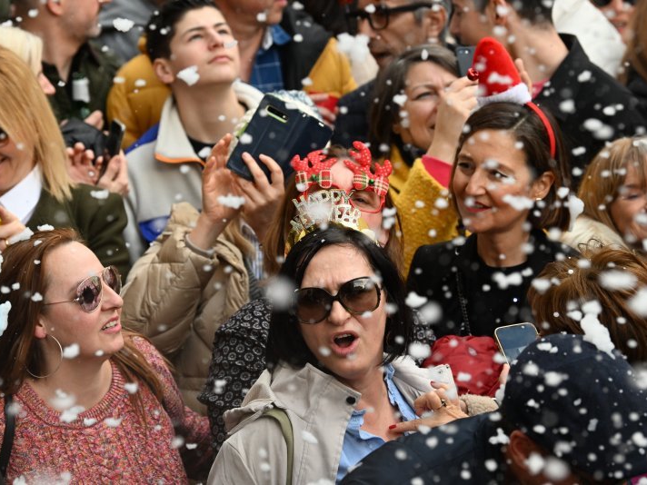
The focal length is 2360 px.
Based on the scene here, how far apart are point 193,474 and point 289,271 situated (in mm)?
1537

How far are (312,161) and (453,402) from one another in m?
1.89

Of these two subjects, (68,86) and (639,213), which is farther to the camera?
(68,86)

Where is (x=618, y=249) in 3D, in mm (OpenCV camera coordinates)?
(955, 22, 7645)

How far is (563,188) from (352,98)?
10.7ft

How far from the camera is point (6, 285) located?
770 cm

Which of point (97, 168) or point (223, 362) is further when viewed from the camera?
point (97, 168)

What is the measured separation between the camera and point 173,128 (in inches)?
445

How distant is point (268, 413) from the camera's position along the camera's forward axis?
269 inches

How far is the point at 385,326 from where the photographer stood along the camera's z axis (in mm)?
7476

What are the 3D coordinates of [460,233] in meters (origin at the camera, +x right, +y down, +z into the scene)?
(0.59, -0.04, 10.12)

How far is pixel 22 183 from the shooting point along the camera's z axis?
979 cm

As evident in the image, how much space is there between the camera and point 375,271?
732 centimetres

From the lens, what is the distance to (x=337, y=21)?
13734 mm

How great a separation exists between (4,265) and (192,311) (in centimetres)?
174

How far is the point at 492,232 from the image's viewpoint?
884 cm

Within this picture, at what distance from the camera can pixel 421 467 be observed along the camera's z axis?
6151 millimetres

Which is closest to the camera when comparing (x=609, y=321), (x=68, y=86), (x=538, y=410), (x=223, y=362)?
(x=538, y=410)

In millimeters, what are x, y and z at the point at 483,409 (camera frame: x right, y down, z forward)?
(491, 510, 7225)

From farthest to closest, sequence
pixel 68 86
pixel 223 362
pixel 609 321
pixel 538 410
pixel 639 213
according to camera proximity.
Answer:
pixel 68 86
pixel 639 213
pixel 223 362
pixel 609 321
pixel 538 410

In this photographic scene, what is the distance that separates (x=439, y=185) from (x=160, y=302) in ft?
4.35

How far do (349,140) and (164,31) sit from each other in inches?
41.9

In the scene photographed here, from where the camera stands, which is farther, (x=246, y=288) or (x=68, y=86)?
(x=68, y=86)
